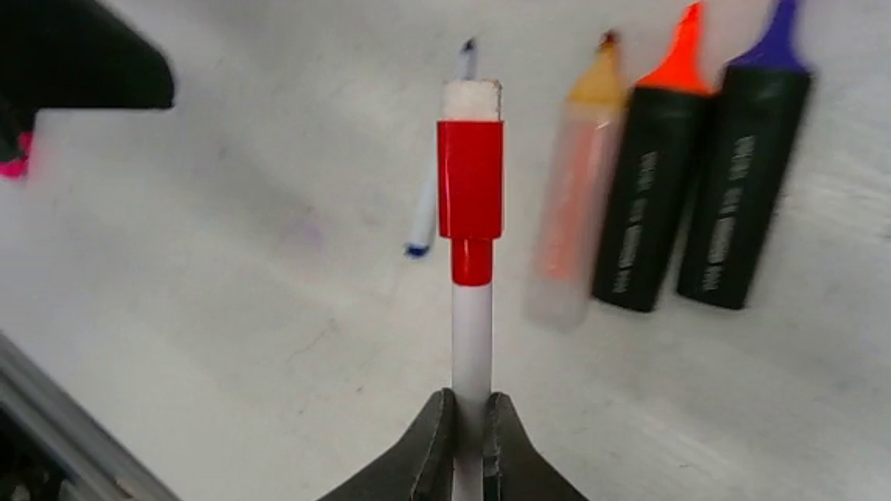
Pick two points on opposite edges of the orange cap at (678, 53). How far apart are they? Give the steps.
Real span ≈ 2.4 cm
Opposite edges: (673, 89), (684, 15)
Apparent span = sqrt((684 - 673)^2 + (89 - 15)^2) = 75 px
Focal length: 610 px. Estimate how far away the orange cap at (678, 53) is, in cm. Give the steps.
Distance = focal length * real span / apparent span = 610 * 2.4 / 75 = 19.5 cm
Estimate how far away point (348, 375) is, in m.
0.290
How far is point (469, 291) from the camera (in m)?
0.128
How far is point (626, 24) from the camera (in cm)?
21.1
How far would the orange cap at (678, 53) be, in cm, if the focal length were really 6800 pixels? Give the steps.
Distance = focal length * real span / apparent span = 6800 * 2.4 / 75 = 217.6 cm
